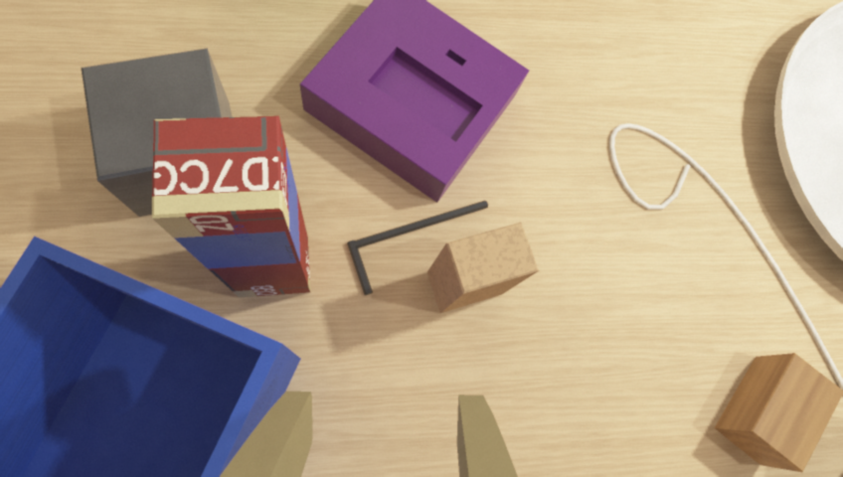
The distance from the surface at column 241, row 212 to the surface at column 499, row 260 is 0.125m.
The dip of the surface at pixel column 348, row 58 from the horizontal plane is 0 deg.
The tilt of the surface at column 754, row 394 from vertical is 0 deg.
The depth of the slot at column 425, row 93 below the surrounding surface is 0.008m.
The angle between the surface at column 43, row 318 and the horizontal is 90 deg.
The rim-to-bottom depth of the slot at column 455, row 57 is 0.006m.
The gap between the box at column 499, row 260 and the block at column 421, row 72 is 0.037m.
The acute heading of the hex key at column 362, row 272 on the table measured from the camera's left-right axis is 20 deg.
